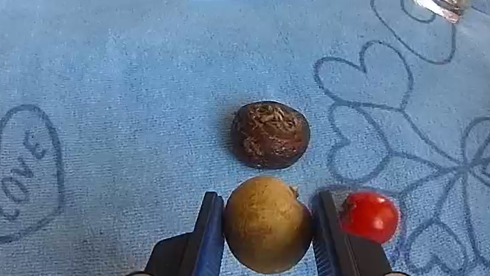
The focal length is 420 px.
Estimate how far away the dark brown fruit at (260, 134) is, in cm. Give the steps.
Physical size ~ 4.0 cm
Opposite edges: (230, 134), (309, 134)
Size in pixels = 309 - 230 = 79 px
Depth = focal length * physical size / size in pixels = 420 * 4.0 / 79 = 21.3 cm
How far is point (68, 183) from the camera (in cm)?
18.5
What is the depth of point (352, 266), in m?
0.081
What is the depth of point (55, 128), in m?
0.204
